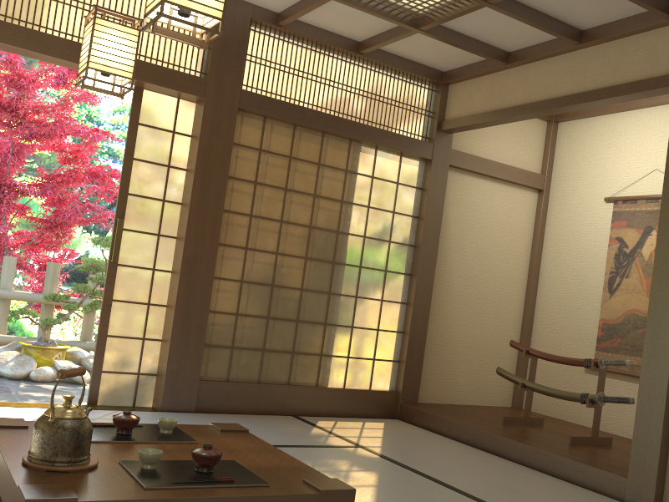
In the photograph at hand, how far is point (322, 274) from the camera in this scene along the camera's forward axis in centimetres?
593

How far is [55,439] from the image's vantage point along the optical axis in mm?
2224

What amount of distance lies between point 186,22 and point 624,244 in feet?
15.5

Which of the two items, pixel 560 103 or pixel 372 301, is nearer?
pixel 560 103

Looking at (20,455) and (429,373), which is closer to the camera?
(20,455)

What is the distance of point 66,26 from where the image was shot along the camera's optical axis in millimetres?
4943

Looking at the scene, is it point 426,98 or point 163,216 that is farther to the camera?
point 426,98

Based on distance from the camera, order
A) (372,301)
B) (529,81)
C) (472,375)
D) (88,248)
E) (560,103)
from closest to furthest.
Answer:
1. (560,103)
2. (529,81)
3. (372,301)
4. (472,375)
5. (88,248)

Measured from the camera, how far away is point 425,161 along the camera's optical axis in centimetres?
641

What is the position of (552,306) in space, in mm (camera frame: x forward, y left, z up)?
(6790, -2025, -520)

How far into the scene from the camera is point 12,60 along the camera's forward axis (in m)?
6.78

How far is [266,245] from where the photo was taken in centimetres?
568

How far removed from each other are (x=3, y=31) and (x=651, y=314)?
4.27 metres

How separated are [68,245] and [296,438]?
729 cm

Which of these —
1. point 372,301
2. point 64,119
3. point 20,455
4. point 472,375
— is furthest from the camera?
point 64,119

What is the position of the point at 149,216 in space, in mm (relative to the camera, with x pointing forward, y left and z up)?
(5339, 1316, 242)

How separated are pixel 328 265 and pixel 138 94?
6.28ft

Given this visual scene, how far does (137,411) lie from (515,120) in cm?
350

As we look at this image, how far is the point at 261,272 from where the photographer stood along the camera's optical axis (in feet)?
18.6

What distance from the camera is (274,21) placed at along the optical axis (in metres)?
5.58

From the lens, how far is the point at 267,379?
570 cm

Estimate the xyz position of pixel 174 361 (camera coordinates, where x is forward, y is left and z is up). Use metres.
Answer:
(5.23, 1.12, -0.77)

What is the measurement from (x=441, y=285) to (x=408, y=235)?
1.83ft
